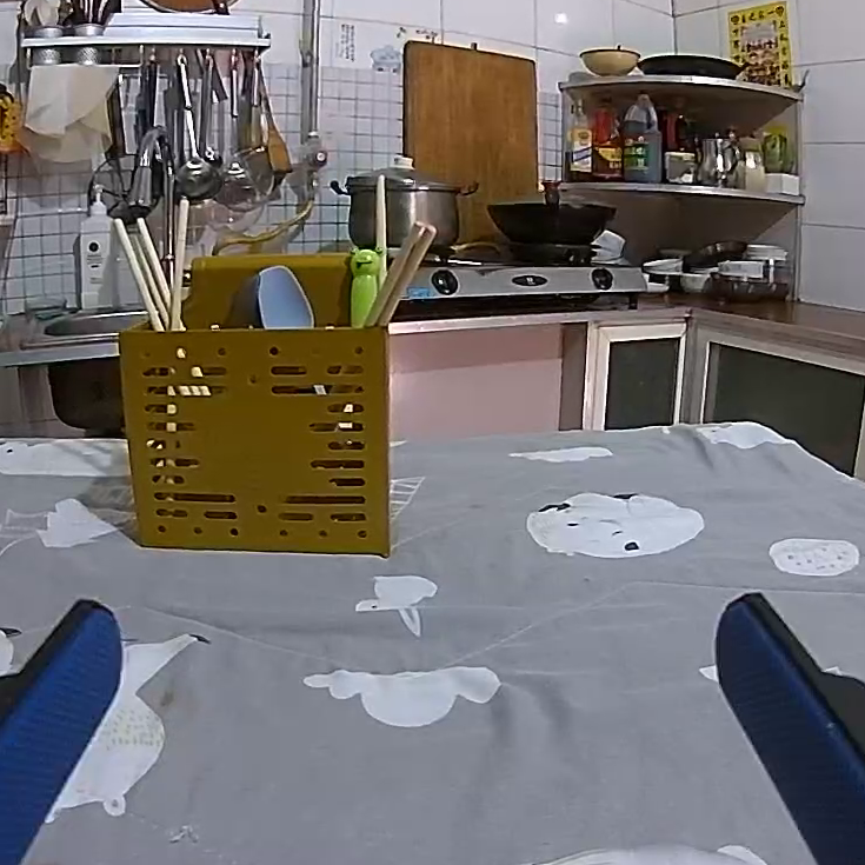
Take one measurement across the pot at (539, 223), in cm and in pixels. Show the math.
Actual size ≈ 30.0 cm
Edges: (490, 214), (613, 214)
Size in the image = 613 - 490 = 123 px
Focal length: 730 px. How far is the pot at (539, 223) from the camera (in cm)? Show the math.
Depth = focal length · actual size / size in the image = 730 · 30.0 / 123 = 178.0 cm
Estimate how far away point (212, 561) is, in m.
0.387
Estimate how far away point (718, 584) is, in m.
0.352
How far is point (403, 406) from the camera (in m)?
1.428
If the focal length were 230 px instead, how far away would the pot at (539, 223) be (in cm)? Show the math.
Depth = focal length · actual size / size in the image = 230 · 30.0 / 123 = 56.1 cm
